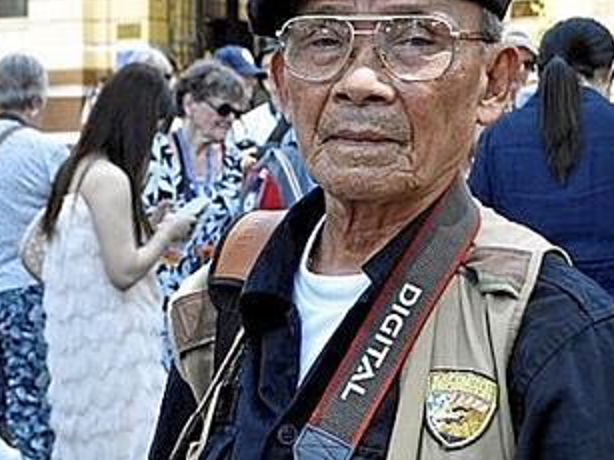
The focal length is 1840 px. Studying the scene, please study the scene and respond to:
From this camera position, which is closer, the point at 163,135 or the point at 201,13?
the point at 163,135

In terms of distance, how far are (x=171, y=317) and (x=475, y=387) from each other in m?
0.60

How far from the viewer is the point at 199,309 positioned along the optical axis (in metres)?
2.50

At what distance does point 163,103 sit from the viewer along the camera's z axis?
6.49m

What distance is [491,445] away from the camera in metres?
2.05

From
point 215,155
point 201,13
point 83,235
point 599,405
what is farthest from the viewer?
point 201,13

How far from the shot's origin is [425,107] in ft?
7.30

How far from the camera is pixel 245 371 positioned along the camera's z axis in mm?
2317

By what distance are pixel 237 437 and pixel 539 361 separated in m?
0.41

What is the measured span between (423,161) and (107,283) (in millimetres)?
4392

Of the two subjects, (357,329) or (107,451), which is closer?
(357,329)

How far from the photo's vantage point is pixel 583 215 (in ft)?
18.5

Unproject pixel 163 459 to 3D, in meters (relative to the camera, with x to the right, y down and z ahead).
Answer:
(-0.20, 0.32, 2.55)

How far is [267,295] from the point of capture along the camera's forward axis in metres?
2.30

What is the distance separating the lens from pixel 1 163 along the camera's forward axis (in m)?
7.48

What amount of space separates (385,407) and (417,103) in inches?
14.7

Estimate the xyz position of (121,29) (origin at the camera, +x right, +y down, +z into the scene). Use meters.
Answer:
(-3.08, -3.34, 30.44)

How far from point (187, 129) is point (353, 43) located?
5464 mm

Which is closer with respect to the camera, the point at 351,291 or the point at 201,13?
the point at 351,291

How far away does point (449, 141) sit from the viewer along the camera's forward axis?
2258 mm

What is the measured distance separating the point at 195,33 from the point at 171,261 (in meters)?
23.4

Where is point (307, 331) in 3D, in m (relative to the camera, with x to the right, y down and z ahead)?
(0.00, 0.13, 2.30)

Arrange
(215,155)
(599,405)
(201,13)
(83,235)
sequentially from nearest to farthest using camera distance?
1. (599,405)
2. (83,235)
3. (215,155)
4. (201,13)
